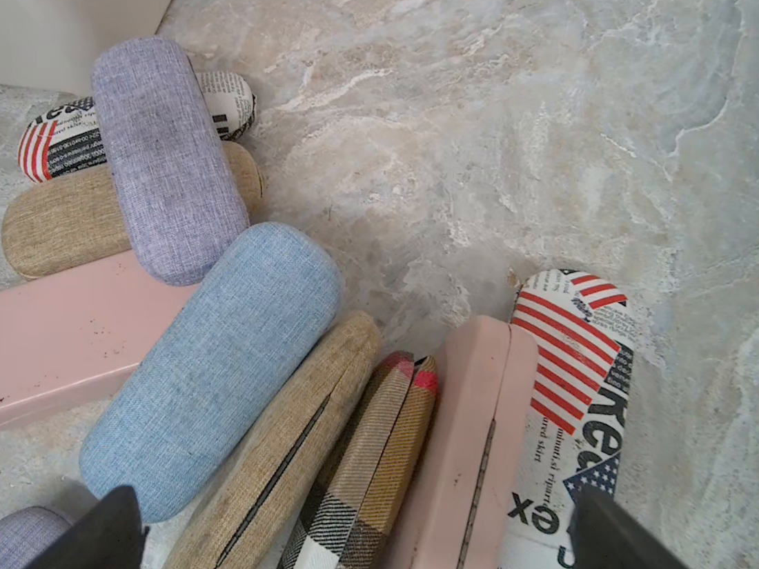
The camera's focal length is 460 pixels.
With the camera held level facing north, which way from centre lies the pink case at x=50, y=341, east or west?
west

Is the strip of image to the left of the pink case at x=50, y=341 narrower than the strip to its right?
yes

